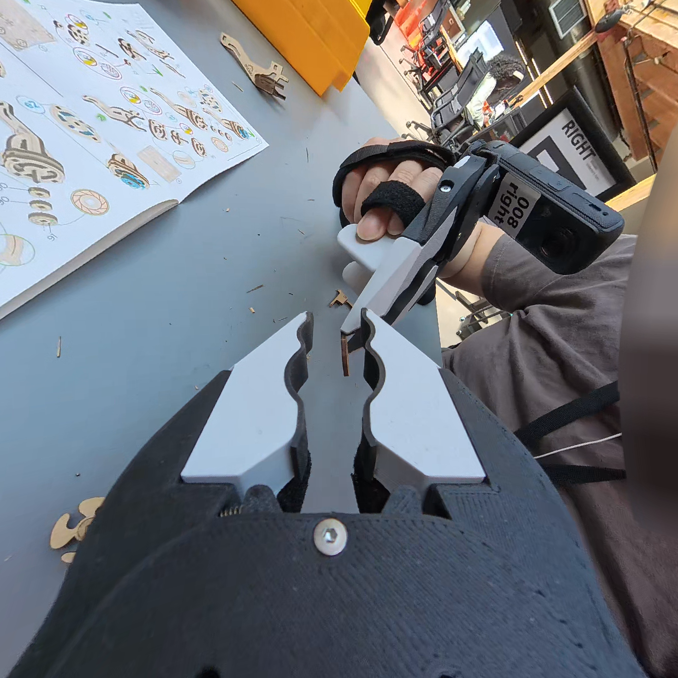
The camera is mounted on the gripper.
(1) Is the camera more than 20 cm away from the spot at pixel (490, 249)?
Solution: yes
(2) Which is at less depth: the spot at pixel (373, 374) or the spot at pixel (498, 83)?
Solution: the spot at pixel (373, 374)
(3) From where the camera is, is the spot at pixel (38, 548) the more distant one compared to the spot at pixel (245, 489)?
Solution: yes
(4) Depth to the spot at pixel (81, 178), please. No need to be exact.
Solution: approximately 15 cm
